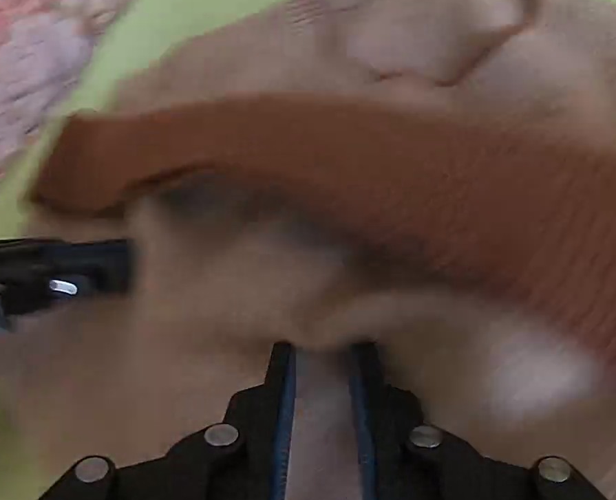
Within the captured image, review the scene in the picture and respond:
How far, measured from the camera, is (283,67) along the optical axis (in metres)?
0.229

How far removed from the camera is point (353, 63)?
204mm

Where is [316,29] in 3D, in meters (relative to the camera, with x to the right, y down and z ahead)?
(0.005, -0.130, 0.225)

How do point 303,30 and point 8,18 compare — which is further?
point 8,18

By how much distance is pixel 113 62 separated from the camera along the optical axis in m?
0.407

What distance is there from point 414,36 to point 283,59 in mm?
81

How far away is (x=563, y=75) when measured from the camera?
0.451 ft

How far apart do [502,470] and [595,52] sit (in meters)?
0.165

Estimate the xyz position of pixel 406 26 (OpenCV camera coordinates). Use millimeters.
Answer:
(49, -113, 189)

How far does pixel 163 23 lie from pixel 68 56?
0.200 metres

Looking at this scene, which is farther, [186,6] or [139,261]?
[186,6]

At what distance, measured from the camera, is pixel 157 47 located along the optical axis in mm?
350

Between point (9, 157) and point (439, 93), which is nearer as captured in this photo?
point (439, 93)

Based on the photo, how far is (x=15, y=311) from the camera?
12.9cm

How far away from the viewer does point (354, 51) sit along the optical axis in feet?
0.671

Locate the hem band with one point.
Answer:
(462, 192)

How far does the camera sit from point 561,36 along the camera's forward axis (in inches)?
5.57

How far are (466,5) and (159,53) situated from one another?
28.2 cm
